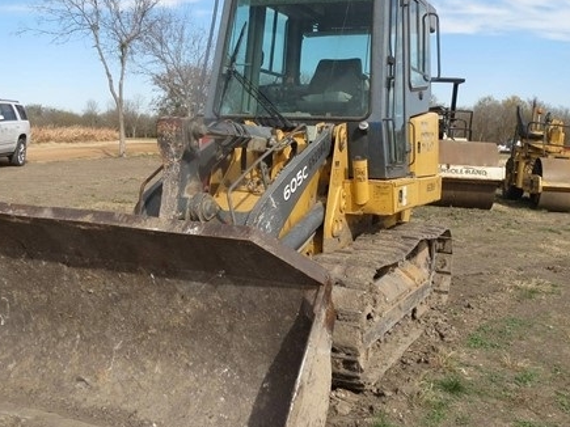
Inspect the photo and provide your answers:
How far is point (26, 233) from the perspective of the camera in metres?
4.62

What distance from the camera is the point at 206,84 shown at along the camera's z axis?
248 inches

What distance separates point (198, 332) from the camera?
4.34 m

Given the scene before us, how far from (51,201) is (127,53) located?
13.9 metres

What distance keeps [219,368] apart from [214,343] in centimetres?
15

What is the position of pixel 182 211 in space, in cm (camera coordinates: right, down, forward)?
(-65, -1, 477)

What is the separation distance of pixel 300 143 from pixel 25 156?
18.1 meters

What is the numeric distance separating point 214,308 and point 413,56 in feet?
10.6

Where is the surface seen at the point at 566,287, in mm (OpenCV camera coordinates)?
(3415, 900, 9197)

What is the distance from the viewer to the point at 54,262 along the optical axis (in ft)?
15.2

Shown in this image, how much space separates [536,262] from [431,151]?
172 inches

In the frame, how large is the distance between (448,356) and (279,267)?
264 cm

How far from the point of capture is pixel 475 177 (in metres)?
15.6

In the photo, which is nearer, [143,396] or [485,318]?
[143,396]

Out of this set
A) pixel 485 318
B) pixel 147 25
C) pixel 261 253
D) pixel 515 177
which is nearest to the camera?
pixel 261 253

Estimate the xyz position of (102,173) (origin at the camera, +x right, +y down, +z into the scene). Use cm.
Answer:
(-502, -110, 2046)

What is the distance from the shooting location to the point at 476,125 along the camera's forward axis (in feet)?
136

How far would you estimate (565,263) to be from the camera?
426 inches

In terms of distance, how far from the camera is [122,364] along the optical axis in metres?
4.46

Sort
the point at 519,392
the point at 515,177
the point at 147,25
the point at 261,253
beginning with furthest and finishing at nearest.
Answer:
the point at 147,25 → the point at 515,177 → the point at 519,392 → the point at 261,253

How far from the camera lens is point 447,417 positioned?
4.96 m

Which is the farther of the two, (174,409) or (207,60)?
(207,60)
